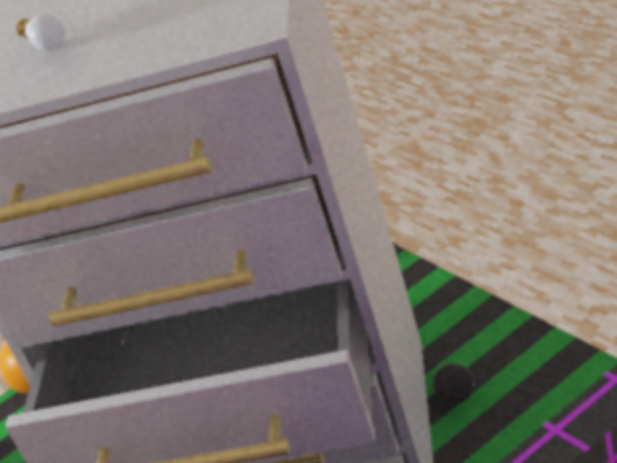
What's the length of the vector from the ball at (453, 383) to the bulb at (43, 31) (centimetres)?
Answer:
52.3
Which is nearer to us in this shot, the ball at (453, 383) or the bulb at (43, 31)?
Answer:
bulb
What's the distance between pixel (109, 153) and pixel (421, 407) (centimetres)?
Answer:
44.4
